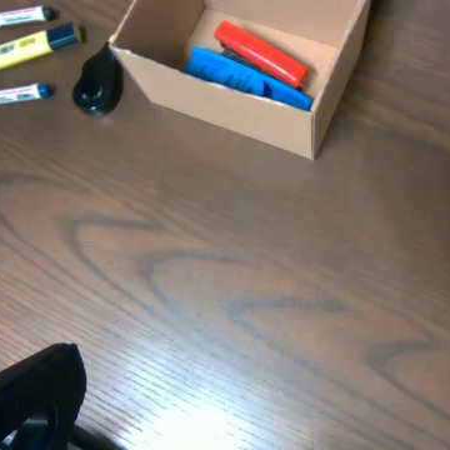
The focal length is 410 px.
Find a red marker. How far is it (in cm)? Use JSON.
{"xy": [264, 55], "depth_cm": 39.8}
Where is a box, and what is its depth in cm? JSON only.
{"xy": [314, 29], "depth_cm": 42.4}
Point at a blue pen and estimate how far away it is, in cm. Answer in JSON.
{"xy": [39, 91], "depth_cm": 44.3}
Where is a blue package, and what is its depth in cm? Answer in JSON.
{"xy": [211, 66], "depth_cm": 41.3}
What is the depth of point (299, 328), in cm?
37.5
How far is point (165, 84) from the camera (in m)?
0.372
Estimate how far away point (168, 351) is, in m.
0.382
